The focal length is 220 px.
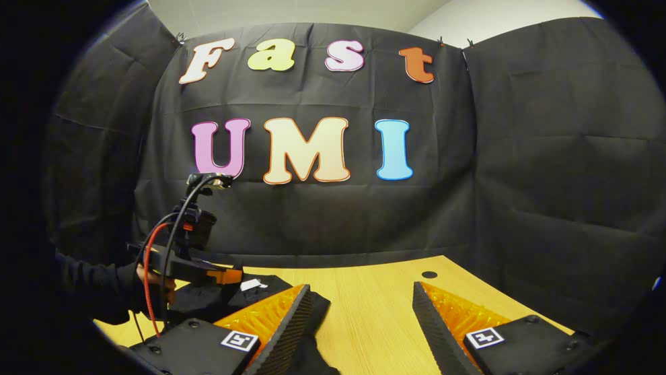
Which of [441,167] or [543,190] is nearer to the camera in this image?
[543,190]

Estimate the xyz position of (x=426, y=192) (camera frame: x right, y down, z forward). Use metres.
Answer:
(0.426, 0.022, 0.954)

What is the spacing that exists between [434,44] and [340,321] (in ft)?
5.061

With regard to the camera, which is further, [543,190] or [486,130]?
[486,130]

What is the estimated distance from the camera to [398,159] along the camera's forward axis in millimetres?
944

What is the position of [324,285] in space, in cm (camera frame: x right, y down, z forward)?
(-3.1, 32.8, 60.1)

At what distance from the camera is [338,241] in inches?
36.75

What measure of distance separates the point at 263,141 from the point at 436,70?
0.982 m

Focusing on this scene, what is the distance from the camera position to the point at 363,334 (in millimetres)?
365

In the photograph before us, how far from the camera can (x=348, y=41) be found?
934 mm

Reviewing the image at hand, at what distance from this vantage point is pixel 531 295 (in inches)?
21.99

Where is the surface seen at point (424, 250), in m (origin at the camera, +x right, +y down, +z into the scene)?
(0.442, 0.343, 0.967)

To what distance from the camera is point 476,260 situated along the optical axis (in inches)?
37.08

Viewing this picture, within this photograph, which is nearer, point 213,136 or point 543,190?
point 543,190

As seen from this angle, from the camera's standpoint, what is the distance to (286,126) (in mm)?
912

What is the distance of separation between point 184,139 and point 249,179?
403 millimetres

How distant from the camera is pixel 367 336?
357 mm

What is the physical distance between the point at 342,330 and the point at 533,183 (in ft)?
3.055

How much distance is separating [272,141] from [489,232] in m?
1.123

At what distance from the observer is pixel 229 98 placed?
87.8cm

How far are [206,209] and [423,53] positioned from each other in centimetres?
142.1
